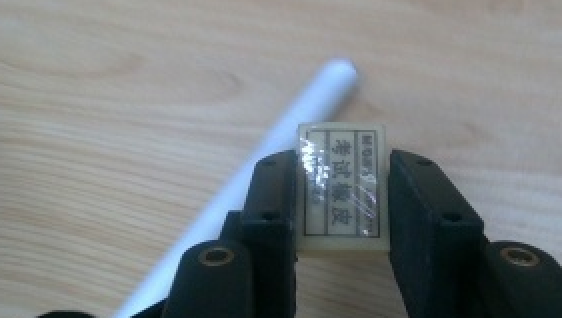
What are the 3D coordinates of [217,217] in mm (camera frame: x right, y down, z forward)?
(-20, 18, 139)

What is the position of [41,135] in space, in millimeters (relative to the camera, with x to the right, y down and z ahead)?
(-87, -9, 161)

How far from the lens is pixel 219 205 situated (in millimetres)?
141

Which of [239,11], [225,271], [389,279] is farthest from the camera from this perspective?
[239,11]

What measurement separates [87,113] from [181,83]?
0.118 feet

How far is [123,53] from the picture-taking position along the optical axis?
0.17 meters

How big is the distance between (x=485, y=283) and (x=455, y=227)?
0.033 ft

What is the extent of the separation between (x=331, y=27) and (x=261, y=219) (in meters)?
0.11

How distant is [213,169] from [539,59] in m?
0.12

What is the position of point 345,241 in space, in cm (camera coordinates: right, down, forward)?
(1.4, 1.8, 9.6)

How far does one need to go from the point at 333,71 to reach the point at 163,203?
0.07 meters

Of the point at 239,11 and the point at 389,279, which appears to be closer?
the point at 389,279

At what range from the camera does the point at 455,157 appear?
139 millimetres

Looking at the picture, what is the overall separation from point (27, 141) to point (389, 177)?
0.13m

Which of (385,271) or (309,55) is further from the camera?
(309,55)

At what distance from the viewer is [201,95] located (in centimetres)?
16.0

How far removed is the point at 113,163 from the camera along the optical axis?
153 mm

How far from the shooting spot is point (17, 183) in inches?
6.06

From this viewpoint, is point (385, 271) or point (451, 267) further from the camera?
point (385, 271)

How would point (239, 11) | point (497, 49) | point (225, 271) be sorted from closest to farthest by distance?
point (225, 271) → point (497, 49) → point (239, 11)

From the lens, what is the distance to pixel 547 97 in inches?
5.68

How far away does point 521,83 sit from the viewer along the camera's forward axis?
0.15 metres

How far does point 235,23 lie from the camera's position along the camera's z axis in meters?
0.17
